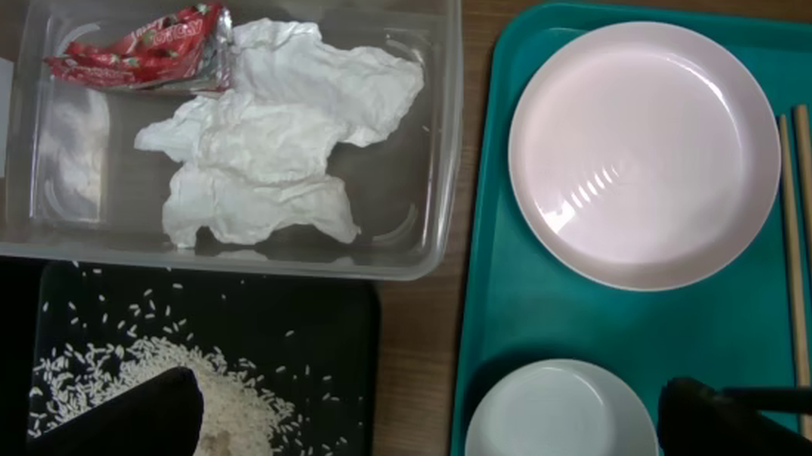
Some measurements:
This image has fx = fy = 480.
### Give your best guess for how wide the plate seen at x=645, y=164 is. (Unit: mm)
Just about 187 mm.

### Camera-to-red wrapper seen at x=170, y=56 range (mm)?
317 mm from the camera.

